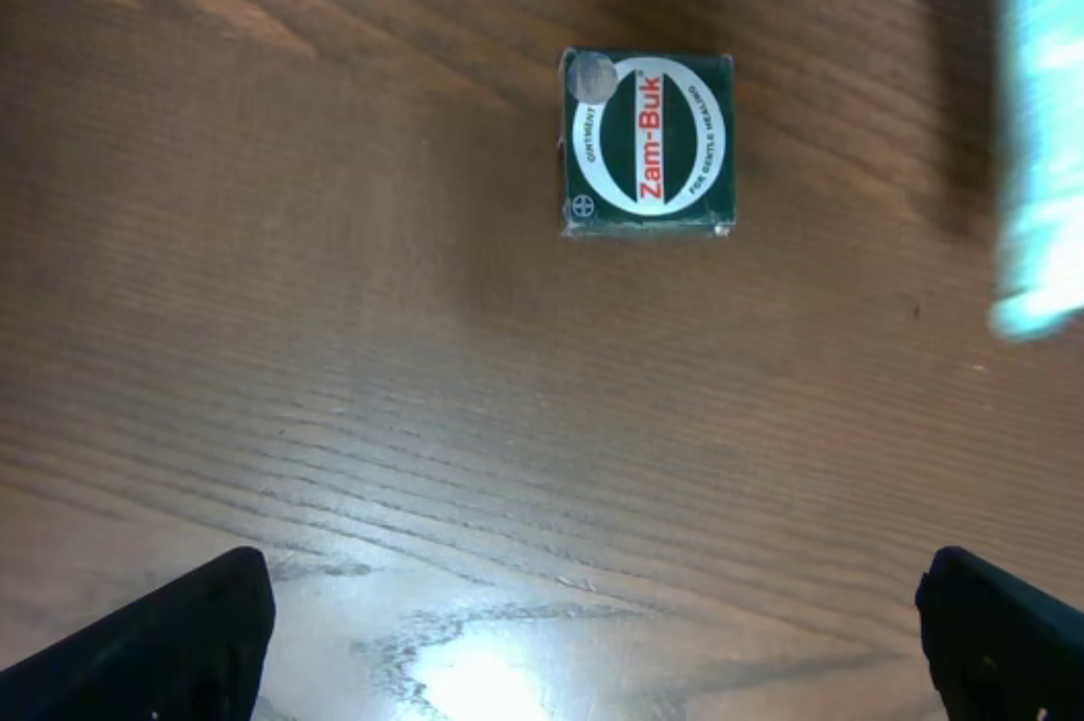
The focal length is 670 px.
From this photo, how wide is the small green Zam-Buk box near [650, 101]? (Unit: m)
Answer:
about 0.061 m
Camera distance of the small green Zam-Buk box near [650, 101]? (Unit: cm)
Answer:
about 23.8 cm
